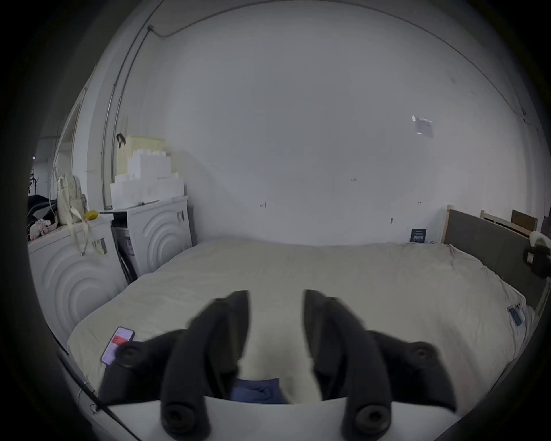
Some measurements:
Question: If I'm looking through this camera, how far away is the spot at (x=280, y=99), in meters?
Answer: Roughly 0.952 m

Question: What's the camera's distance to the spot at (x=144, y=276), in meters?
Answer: Roughly 0.606 m

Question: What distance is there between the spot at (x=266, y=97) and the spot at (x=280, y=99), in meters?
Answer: Roughly 0.102 m

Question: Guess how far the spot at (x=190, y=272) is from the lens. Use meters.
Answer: Roughly 0.700 m

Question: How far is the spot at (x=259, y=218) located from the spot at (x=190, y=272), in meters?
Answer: Roughly 0.636 m

